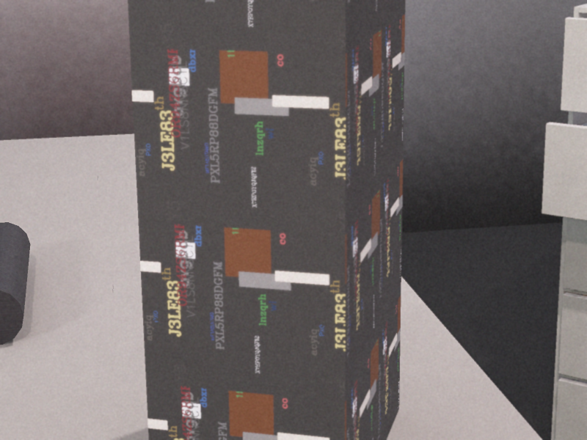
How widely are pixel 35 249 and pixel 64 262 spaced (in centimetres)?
3.1

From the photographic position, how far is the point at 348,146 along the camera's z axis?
349mm

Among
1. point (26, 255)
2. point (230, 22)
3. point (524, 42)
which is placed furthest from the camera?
point (524, 42)

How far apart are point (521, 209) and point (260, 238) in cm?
324.4

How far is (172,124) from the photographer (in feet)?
1.17

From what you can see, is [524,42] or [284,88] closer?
[284,88]

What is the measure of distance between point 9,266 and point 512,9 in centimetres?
295.0

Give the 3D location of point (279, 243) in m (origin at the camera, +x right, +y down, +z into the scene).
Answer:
(-0.004, 0.007, 0.357)

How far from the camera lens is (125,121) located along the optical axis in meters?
3.25

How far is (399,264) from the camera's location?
1.481ft

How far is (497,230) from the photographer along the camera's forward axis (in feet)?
11.46

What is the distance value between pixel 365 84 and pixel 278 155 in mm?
38

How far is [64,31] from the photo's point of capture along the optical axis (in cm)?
315.1

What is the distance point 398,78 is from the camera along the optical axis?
0.42 m

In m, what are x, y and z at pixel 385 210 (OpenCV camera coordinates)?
(0.032, -0.003, 0.415)

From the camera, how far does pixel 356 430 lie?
387 millimetres

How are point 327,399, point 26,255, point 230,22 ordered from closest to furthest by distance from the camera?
point 230,22
point 327,399
point 26,255

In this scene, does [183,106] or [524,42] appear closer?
[183,106]

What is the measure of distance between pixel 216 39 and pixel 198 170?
1.56 inches

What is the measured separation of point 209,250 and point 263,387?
46mm

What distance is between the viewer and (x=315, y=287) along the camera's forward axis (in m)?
0.36

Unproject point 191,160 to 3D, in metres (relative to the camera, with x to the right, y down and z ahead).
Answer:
(-0.030, -0.018, 0.357)
